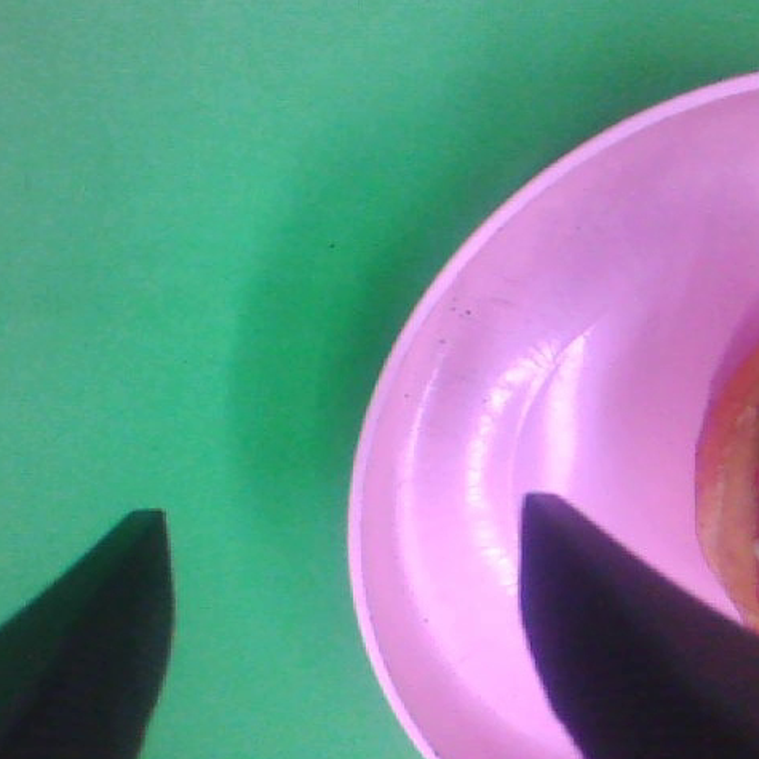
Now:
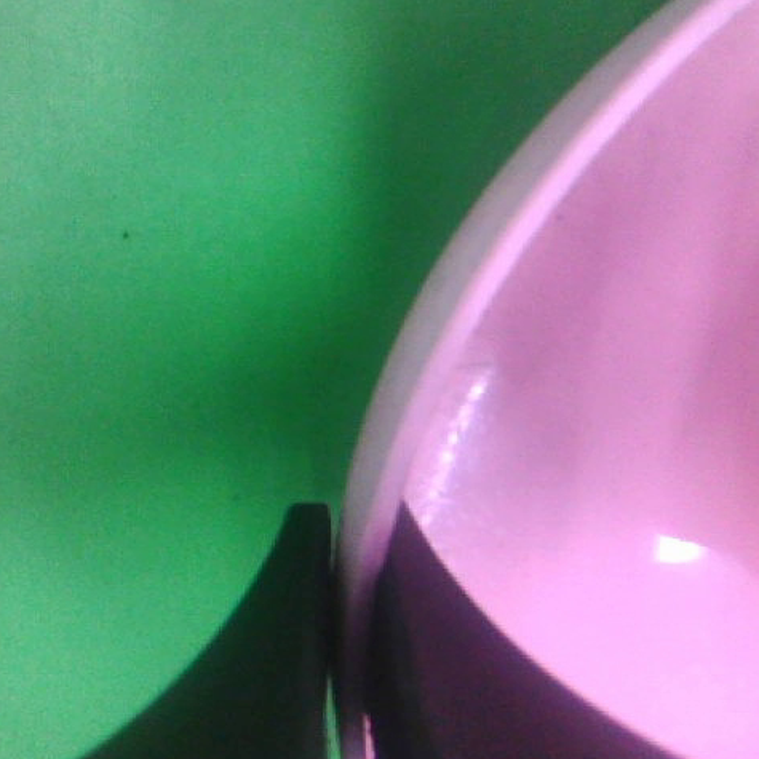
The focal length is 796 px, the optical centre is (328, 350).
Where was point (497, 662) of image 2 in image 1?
on the gripper
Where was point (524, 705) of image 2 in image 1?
on the gripper
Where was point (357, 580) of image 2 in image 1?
on the gripper
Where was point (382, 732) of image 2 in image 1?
on the gripper
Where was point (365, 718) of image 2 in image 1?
on the gripper
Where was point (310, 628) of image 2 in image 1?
on the gripper
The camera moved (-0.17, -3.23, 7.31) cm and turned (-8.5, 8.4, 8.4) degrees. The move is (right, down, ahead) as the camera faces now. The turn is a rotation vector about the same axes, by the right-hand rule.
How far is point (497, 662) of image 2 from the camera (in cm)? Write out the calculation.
In image 1: it moves with the camera, so can't triangulate
Depth by eye ≈ 7.7 cm
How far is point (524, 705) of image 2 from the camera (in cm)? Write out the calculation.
In image 1: it moves with the camera, so can't triangulate
Depth by eye ≈ 6.9 cm
